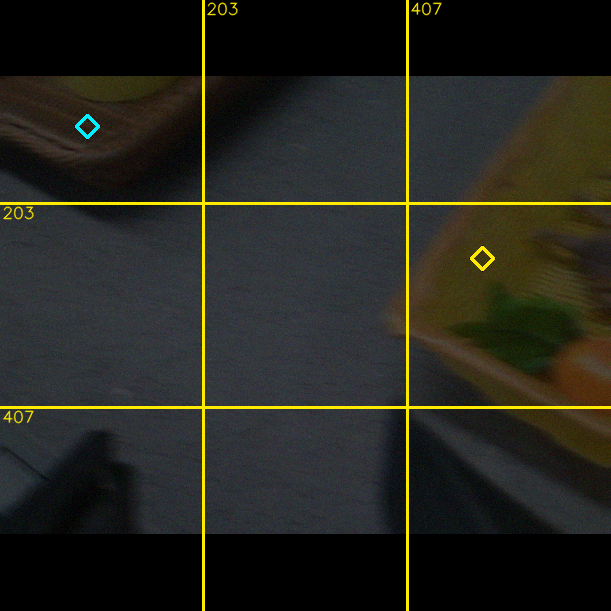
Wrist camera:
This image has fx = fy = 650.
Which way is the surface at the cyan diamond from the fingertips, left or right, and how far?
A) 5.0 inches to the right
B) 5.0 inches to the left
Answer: B)
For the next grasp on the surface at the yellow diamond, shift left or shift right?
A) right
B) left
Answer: A)
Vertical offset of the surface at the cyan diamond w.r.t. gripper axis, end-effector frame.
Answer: 0.6 inches up
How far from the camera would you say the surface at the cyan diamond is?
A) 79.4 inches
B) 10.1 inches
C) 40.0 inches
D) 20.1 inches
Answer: D)
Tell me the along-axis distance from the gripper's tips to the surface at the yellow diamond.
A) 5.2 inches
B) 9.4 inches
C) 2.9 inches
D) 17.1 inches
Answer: B)
